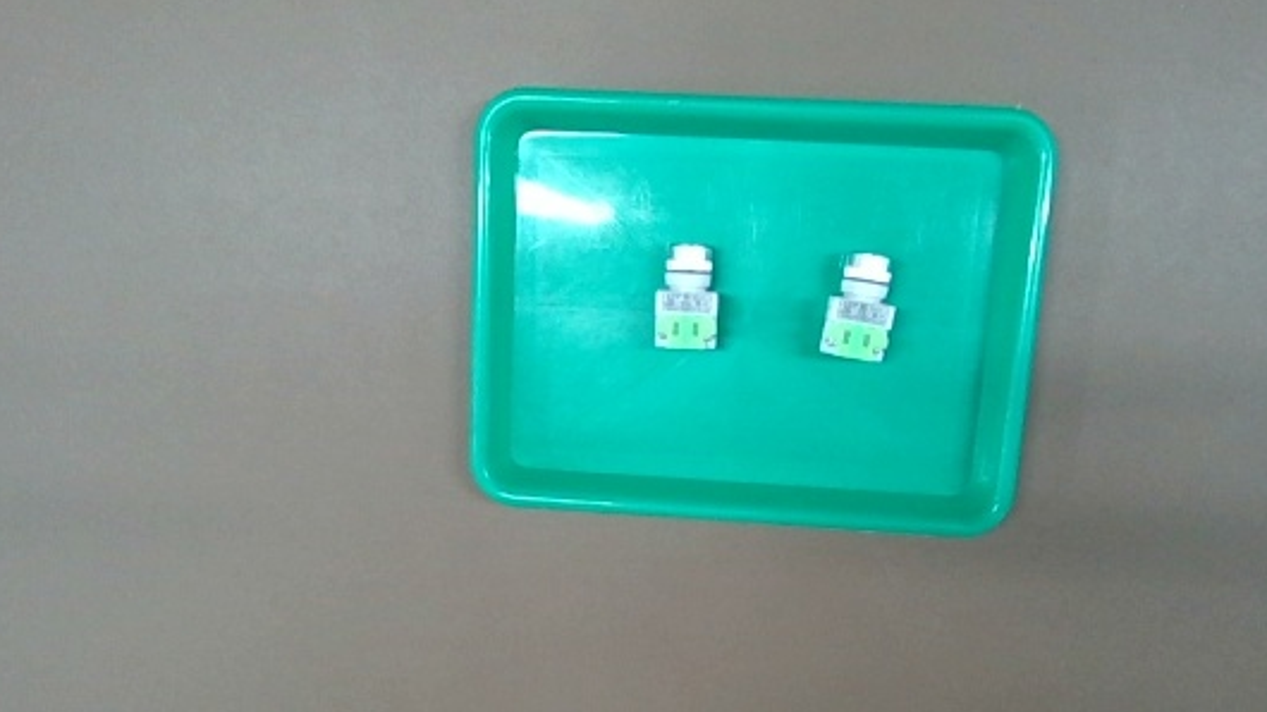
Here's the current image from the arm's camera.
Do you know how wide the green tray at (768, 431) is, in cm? From the image, the width of the green tray at (768, 431) is estimated at 33.5 centimetres.
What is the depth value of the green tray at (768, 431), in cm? The green tray at (768, 431) sits 59.3 centimetres from the camera.
